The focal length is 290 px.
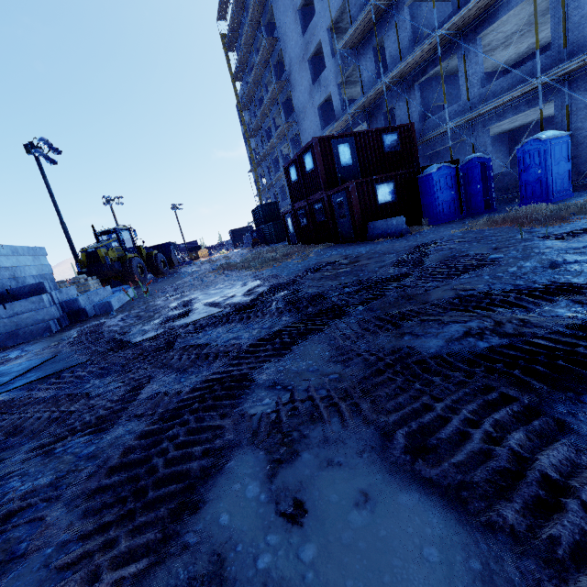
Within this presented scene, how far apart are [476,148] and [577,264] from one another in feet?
47.9

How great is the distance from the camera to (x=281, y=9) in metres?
28.6

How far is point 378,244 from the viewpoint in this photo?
10.6 meters

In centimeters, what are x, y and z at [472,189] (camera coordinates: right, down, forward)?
(735, -427, 1203)

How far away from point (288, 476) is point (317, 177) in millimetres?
14992

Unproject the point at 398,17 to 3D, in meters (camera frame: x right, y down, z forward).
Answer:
(6.11, -16.04, 17.08)

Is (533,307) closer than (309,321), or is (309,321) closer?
(533,307)

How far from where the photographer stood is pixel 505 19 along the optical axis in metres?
13.7

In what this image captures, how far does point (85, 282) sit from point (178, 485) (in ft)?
56.9

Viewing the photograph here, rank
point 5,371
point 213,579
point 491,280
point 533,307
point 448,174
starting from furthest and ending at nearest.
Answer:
point 448,174, point 5,371, point 491,280, point 533,307, point 213,579

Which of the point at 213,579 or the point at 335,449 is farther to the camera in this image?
the point at 335,449

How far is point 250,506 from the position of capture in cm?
151

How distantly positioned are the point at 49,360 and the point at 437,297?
684 cm

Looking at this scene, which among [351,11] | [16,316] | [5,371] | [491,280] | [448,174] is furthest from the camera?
[351,11]

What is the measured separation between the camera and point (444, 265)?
558 cm

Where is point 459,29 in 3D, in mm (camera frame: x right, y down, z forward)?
(7830, -12403, 13805)

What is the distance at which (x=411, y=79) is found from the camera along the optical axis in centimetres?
1747

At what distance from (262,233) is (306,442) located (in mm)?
38288

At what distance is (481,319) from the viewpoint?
9.46 feet

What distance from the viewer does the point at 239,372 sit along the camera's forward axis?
2951mm

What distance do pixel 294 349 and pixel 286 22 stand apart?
121 ft

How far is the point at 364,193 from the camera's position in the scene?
12.6 metres

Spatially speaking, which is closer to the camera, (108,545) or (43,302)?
(108,545)
